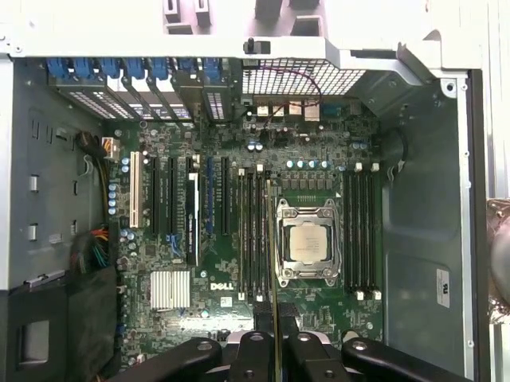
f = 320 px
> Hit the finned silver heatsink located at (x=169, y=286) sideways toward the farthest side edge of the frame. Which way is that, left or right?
right
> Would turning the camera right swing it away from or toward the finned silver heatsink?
away from
